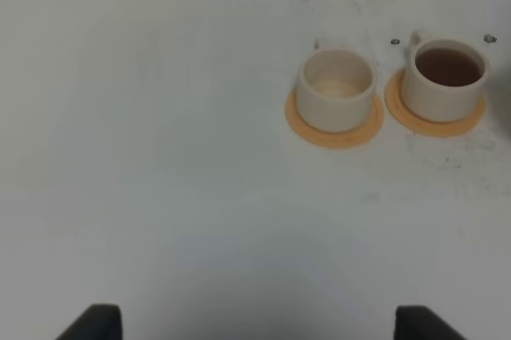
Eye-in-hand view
### How far should the jaws open to grab the cup at (x=448, y=72)? Use a full sentence.
Side to side, the width of the cup at (x=448, y=72) is about 2.2 inches.

### What's the camera depth reading for the cup at (x=448, y=72)? Use a full sentence.
The image puts the cup at (x=448, y=72) at a depth of 17.8 inches.

